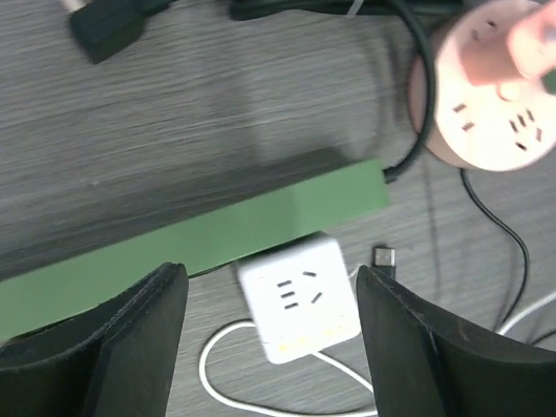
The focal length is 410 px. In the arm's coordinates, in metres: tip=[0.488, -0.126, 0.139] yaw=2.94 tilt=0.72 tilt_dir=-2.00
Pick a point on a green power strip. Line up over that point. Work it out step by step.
Green power strip: pixel (25, 303)
Going straight down, the gripper lands at: (247, 231)
Error right in the picture ≈ -0.110 m
Error up in the picture ≈ -0.033 m
Picture right, in the arm's axes = (cos(yaw), sin(yaw)) = (cos(2.94), sin(2.94)) = (-0.980, 0.200)
Picture up, in the arm's axes = (-sin(yaw), cos(yaw)) = (-0.200, -0.980)
Move = error right × picture right + error up × picture up = -0.110 × (-0.980, 0.200) + (-0.033) × (-0.200, -0.980) = (0.114, 0.010) m
Target = tip + move = (0.488, -0.126) + (0.114, 0.010) = (0.602, -0.116) m
Distance to move = √(0.114² + 0.010²) = 0.114 m
Already lined up (within 0.02 m)? 0.114 ≥ 0.02, so no
